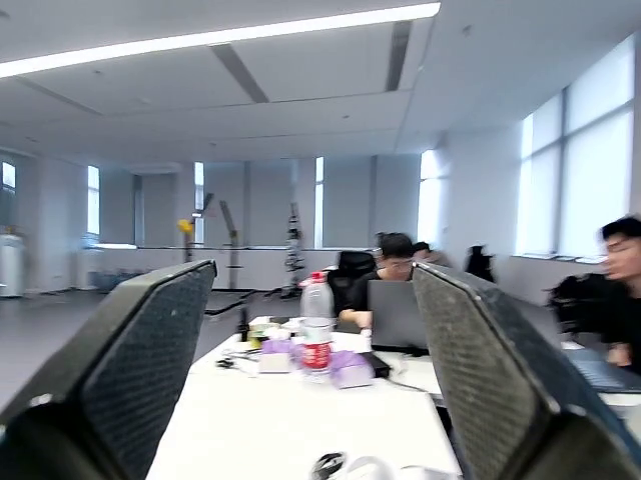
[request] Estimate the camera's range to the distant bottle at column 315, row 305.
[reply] 0.853 m
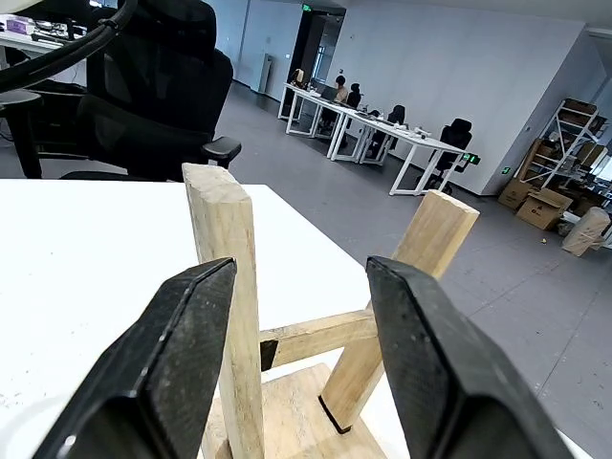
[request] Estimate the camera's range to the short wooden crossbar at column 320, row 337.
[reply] 0.171 m
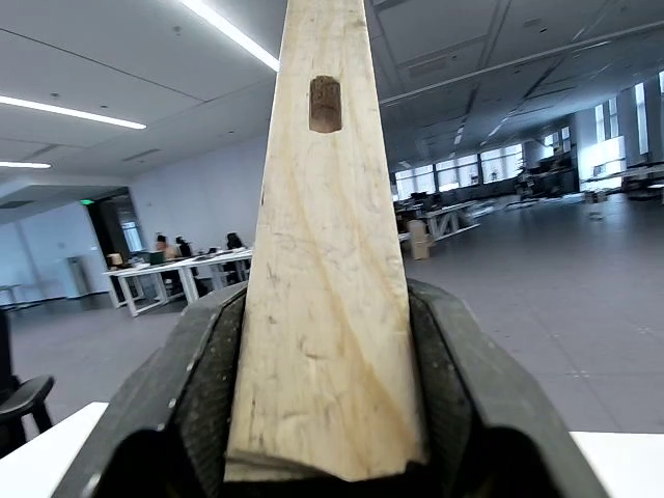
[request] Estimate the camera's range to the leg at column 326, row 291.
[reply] 0.078 m
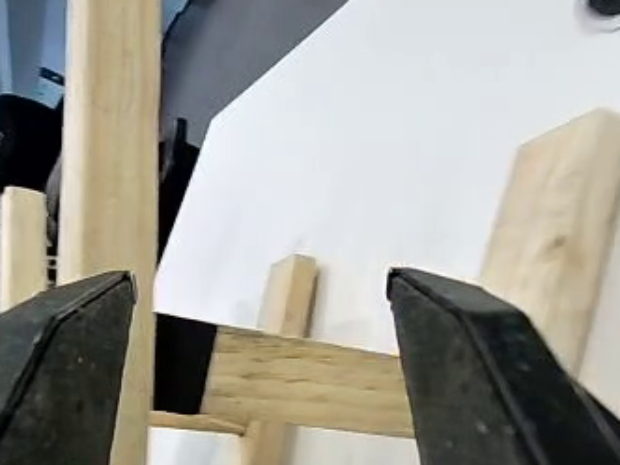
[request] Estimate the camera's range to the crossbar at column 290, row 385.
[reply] 0.202 m
